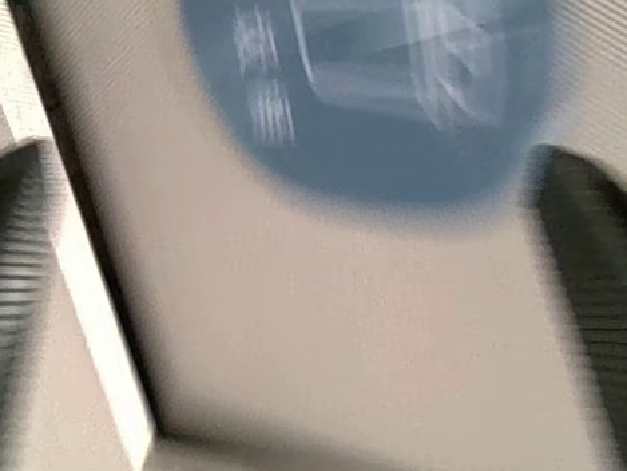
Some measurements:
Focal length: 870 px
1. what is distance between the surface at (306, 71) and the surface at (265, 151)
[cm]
Close to 2.9 cm.
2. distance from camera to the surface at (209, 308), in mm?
273 mm, roughly.
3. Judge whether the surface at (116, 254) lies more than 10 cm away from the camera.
yes
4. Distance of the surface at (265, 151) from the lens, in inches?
Roughly 9.1 in from the viewpoint.
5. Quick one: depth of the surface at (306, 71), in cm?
The depth is 21.1 cm.
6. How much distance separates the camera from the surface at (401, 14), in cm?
Around 19.2 cm.
